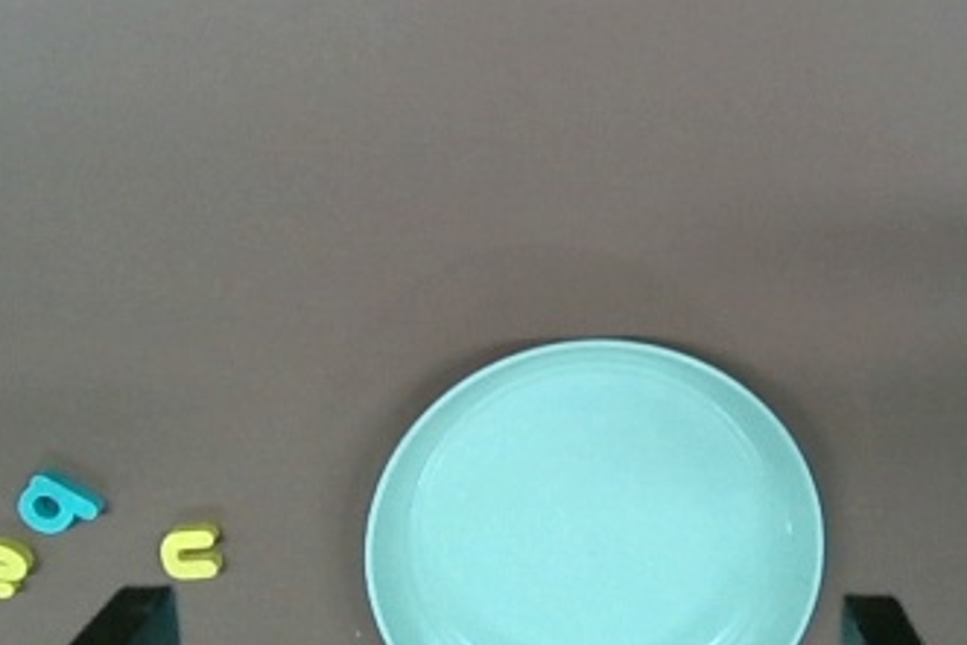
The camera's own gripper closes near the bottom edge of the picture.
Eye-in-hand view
[request] can u tell if the blue plate @ column 597, row 518 is left or right of gripper
[reply] right
[request] Is the blue plate @ column 597, row 518 still farther away than 800 mm along the line the tool tip is pointing?
[reply] no
